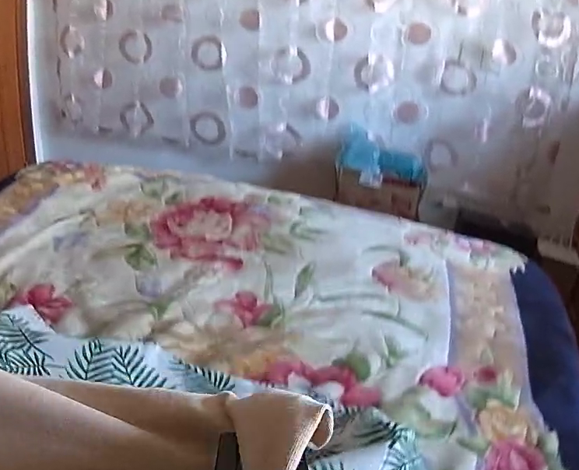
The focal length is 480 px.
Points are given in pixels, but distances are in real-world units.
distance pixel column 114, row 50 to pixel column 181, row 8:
0.34 meters
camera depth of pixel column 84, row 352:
0.59 meters
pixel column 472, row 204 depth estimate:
1.75 meters
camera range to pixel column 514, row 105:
1.57 meters
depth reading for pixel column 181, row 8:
1.68 meters
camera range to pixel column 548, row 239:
1.74 meters
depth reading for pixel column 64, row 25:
1.76 meters
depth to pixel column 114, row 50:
1.79 meters
